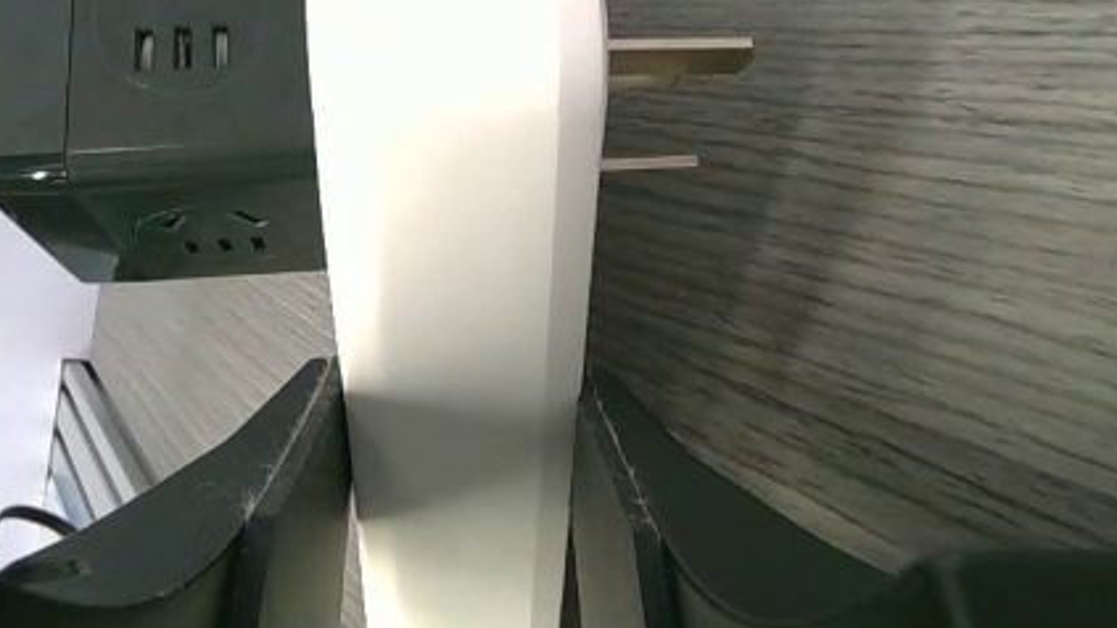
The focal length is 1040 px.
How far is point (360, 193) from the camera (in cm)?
11.4
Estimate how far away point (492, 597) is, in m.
0.153
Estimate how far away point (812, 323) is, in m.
0.145
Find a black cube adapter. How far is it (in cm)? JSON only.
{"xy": [143, 83], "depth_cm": 17.2}
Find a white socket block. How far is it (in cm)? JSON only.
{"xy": [460, 51], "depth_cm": 10.7}
